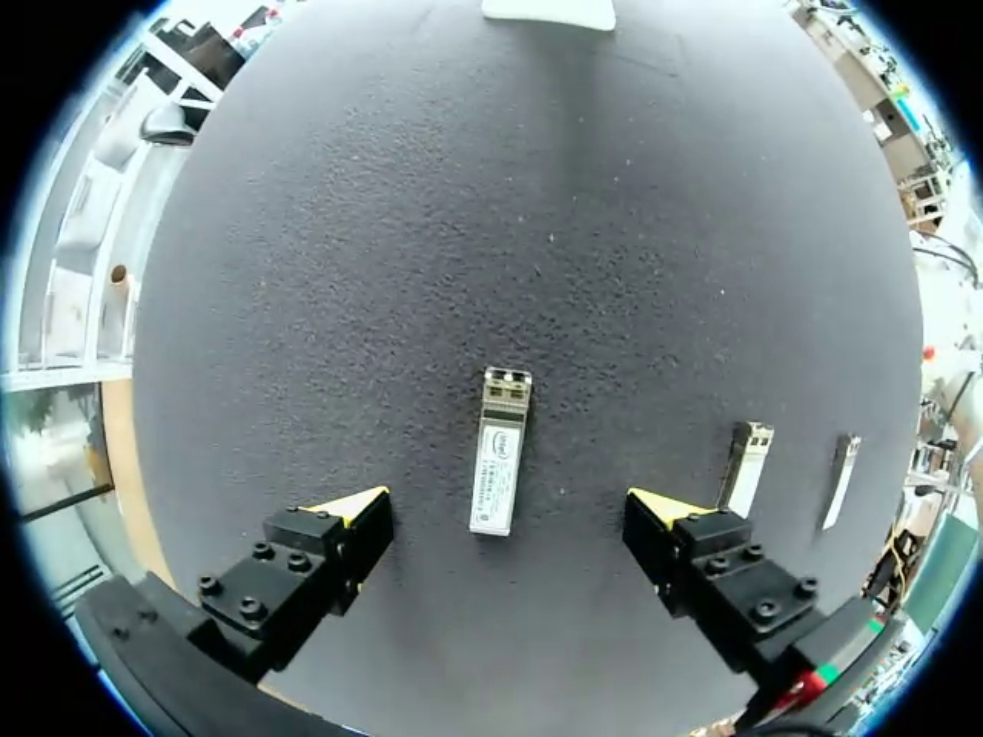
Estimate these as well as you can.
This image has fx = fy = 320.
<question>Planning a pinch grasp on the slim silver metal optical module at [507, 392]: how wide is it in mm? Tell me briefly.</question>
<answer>Around 13 mm across.</answer>
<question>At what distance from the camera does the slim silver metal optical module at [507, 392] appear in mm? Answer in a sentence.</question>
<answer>It's 98 mm away.</answer>
